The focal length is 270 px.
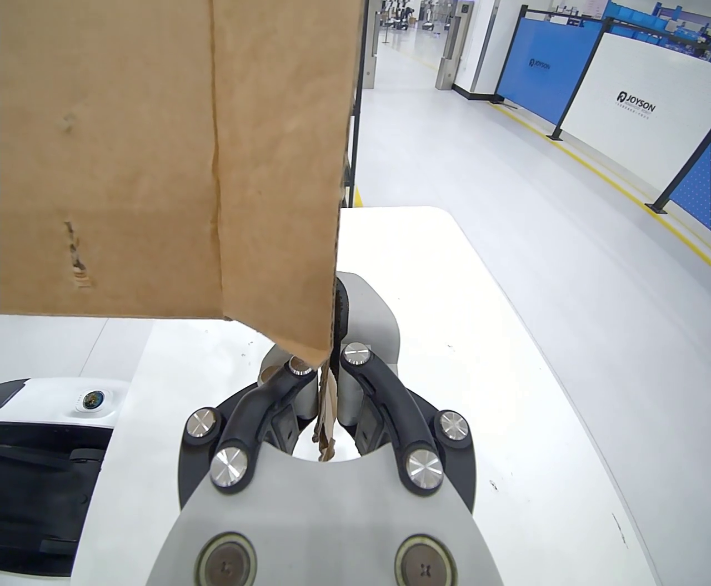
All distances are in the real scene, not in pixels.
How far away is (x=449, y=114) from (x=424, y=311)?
381.8 cm

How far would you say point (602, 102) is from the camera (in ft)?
7.09

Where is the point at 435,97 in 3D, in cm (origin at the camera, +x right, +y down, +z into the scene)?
(140.0, -281.6, 365.5)

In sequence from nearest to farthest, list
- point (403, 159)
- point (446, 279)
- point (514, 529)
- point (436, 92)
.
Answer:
point (514, 529), point (446, 279), point (403, 159), point (436, 92)

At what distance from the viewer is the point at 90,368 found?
1105 mm

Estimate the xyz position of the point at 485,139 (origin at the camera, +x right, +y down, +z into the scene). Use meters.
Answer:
(1.567, -1.650, 2.710)

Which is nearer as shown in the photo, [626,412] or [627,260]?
[626,412]

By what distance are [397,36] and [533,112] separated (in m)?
3.07

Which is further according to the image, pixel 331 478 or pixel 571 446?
pixel 571 446

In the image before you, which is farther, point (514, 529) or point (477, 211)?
point (477, 211)

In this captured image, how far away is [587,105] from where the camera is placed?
7.554ft

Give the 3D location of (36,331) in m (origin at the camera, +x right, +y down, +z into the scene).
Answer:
(-1.435, 0.171, 1.239)

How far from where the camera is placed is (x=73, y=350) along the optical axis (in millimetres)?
1172

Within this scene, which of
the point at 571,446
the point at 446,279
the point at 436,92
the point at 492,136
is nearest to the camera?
the point at 571,446

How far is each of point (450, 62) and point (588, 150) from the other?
2254mm

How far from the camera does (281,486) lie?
5.9 cm

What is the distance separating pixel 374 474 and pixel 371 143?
115.12 inches

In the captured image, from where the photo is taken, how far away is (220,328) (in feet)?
1.39

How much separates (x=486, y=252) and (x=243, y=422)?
1761 mm

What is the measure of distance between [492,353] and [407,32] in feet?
20.66

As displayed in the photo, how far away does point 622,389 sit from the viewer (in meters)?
1.02

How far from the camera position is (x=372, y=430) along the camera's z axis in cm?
8.4

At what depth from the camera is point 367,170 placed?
2.19 m
